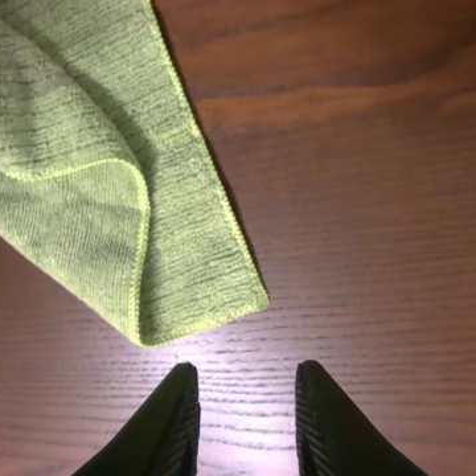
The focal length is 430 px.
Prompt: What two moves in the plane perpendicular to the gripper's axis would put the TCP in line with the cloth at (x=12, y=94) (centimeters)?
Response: 11.8 cm to the left / 4.7 cm up

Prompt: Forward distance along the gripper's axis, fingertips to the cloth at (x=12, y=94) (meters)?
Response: Approx. 0.156 m

